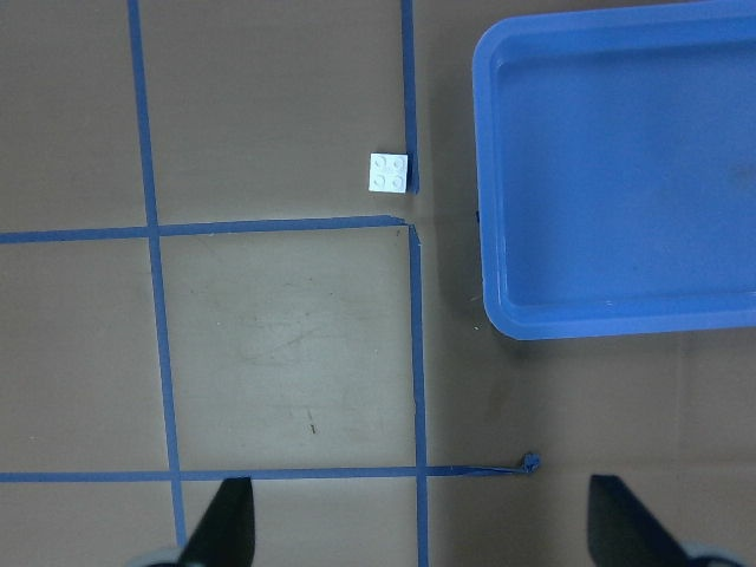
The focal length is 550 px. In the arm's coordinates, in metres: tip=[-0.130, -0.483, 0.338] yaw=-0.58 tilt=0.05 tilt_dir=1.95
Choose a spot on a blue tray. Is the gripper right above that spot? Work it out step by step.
Blue tray: pixel (616, 115)
Where the gripper would land: (411, 314)
Error right in the picture ~ 0.180 m
Error up in the picture ~ 0.173 m
Picture right, in the arm's axes = (cos(yaw), sin(yaw)) = (cos(-0.58), sin(-0.58)) = (0.836, -0.548)
Picture up, in the arm's axes = (-sin(yaw), cos(yaw)) = (0.548, 0.836)
Move = error right * picture right + error up * picture up = 0.180 * (0.836, -0.548) + 0.173 * (0.548, 0.836) = (0.245, 0.046) m
Goal = tip + move = (-0.130, -0.483) + (0.245, 0.046) = (0.115, -0.437) m
Distance to move = sqrt(0.245**2 + 0.046**2) = 0.249 m
Lined up (within 0.02 m)? 0.249 >= 0.02, so no
